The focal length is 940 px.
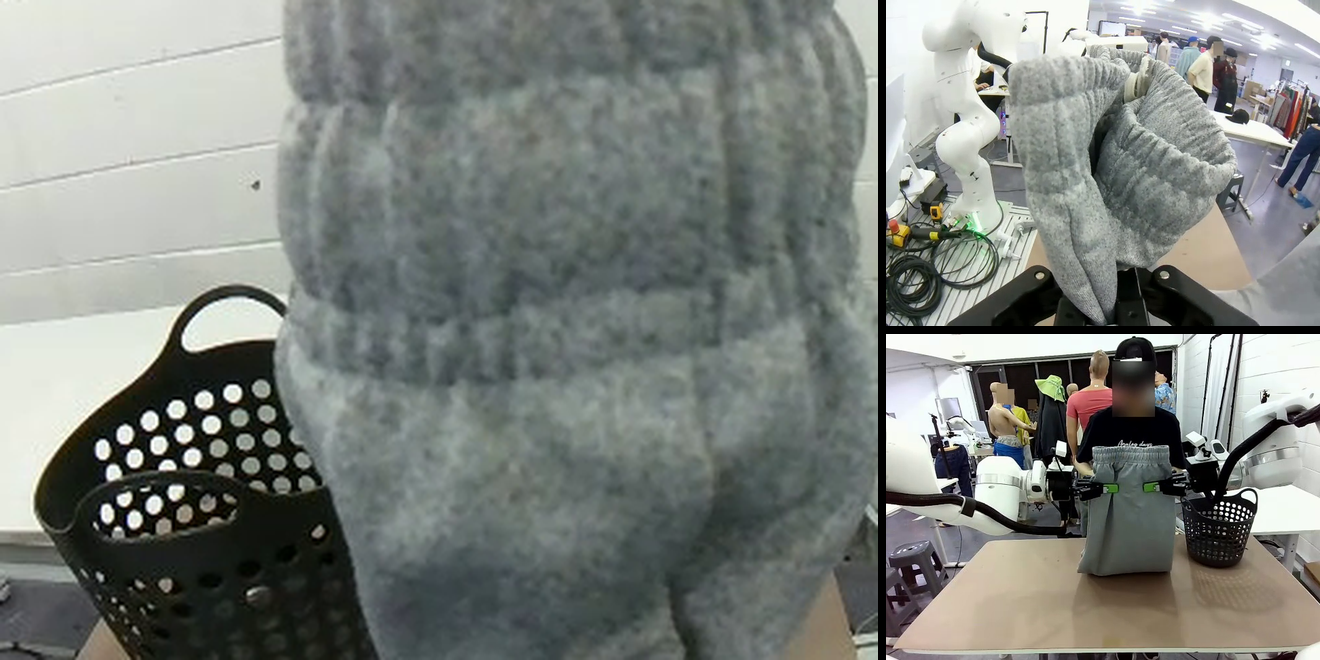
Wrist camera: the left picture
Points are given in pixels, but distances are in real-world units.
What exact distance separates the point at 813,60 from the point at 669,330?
26 millimetres

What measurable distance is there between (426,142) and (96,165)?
183.8 centimetres

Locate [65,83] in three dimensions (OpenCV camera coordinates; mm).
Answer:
(-730, -478, 1699)

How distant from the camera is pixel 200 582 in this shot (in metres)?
0.498

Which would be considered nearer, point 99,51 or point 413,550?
point 413,550

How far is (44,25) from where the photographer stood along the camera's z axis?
5.436ft

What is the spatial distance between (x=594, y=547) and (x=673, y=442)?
1.1 cm

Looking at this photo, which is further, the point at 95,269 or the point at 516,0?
the point at 95,269

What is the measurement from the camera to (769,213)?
0.073 meters

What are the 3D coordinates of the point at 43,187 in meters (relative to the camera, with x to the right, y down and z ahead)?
(-0.808, -0.286, 1.788)

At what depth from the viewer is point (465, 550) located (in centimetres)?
7.9

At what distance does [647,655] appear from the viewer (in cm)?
8.3

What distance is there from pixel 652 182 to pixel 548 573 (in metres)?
0.033

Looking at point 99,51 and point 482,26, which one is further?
point 99,51

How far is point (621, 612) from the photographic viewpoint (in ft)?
0.263

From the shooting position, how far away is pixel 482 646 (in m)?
0.084

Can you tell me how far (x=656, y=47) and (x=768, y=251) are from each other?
19 mm

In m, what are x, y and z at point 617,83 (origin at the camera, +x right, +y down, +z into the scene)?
(0.014, -0.019, 0.069)

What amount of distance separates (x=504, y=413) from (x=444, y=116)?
2.5cm

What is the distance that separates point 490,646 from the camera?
84 mm

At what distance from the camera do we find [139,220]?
1784 millimetres
